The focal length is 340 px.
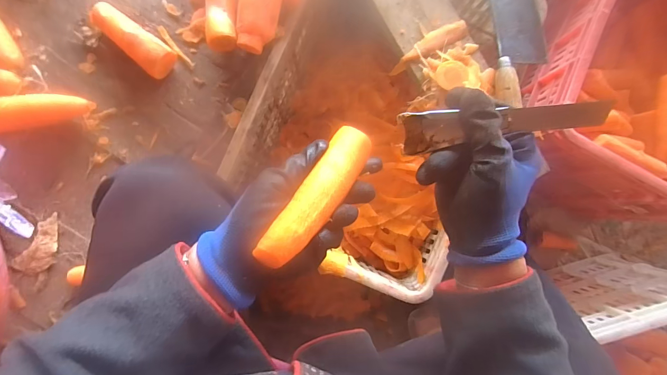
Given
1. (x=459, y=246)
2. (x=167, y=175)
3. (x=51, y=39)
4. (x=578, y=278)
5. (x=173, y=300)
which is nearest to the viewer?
(x=173, y=300)

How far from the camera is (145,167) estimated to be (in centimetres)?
36.2

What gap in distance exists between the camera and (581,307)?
59.2 cm

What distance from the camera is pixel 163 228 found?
37.2 cm

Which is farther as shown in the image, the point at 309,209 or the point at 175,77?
the point at 175,77

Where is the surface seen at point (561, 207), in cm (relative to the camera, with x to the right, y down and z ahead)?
(52.6, 4.7, 77.7)

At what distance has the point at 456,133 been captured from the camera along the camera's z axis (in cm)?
29.4

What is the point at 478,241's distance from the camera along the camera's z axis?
0.901ft

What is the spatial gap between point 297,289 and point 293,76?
44.5 cm

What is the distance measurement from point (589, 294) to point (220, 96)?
0.735 meters

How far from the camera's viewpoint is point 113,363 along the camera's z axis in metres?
0.242

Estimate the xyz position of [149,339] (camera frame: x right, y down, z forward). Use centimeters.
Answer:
(-13.5, 11.2, 24.9)

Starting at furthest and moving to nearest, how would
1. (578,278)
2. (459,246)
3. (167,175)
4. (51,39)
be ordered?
(578,278)
(51,39)
(167,175)
(459,246)

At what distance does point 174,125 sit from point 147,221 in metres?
0.167

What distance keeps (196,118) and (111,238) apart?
19.6 centimetres

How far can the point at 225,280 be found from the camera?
0.880ft

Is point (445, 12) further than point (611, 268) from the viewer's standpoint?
No

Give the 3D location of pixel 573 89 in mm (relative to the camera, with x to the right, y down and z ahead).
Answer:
(353, -144, 496)

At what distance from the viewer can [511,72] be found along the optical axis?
45.6 cm

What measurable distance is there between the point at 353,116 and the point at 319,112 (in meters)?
0.072

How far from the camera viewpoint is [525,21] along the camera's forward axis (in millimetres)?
506

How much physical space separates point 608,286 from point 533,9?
0.521 metres

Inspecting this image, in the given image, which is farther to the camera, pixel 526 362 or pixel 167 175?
pixel 167 175
